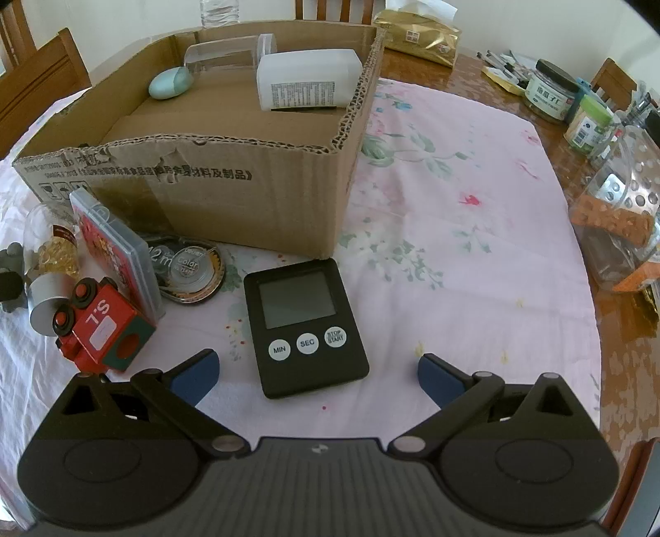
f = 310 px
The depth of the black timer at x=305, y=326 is 15.2 centimeters.
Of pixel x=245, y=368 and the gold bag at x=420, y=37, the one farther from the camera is the gold bag at x=420, y=37.
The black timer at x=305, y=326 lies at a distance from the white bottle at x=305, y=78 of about 18.5 centimeters.
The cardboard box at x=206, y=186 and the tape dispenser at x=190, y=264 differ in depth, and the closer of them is the cardboard box.
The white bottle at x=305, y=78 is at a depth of 19.8 centimeters.
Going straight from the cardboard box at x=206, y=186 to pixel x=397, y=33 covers 41.0 centimeters.
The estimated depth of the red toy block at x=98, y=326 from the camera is 12.6 centimeters.
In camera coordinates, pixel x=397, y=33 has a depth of 32.7 centimeters.
